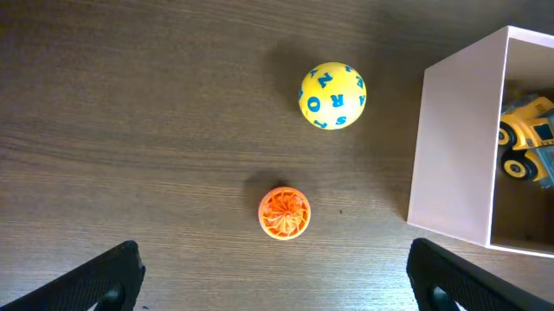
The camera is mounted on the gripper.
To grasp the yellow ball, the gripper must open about 6.2 centimetres.
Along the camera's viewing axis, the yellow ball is 25.2 centimetres out.
